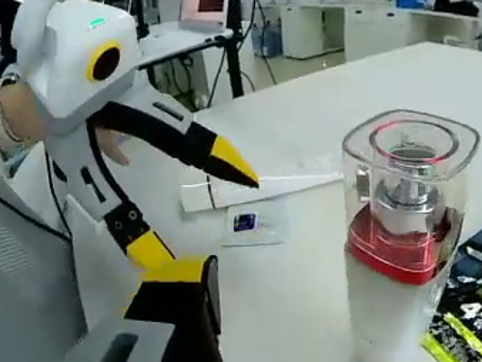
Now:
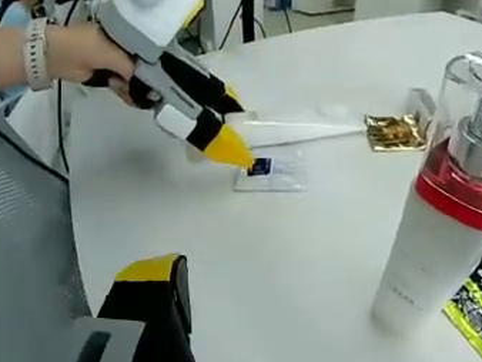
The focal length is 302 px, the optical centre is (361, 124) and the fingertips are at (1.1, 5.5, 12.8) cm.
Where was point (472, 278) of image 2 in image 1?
[454, 314]
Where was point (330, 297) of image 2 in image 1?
[313, 341]
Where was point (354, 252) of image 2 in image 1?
[337, 299]
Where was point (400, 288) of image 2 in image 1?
[363, 333]
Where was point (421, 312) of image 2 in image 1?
[389, 351]
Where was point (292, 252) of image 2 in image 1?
[277, 301]
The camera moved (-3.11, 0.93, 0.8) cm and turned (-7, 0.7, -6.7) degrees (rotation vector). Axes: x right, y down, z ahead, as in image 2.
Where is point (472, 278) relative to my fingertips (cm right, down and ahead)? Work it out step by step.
In image 1: (454, 314)
Lens distortion: too large to triangulate
Estimated depth ≈ 19.3 cm
Right of the camera ≈ 8.3 cm
Down from the camera ≈ 11.5 cm
From the fingertips = (right, down, depth) - fingertips = (8.3, 11.5, 19.3) - (1.1, 5.5, 12.8) = (7.2, 6.0, 6.5) cm
Between the fingers? no
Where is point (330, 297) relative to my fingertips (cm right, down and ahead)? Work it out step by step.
In image 1: (313, 341)
Lens distortion: too large to triangulate
Estimated depth ≈ 17.9 cm
Right of the camera ≈ -2.1 cm
Down from the camera ≈ 11.6 cm
From the fingertips = (right, down, depth) - fingertips = (-2.1, 11.6, 17.9) - (1.1, 5.5, 12.8) = (-3.2, 6.1, 5.1) cm
Between the fingers? no
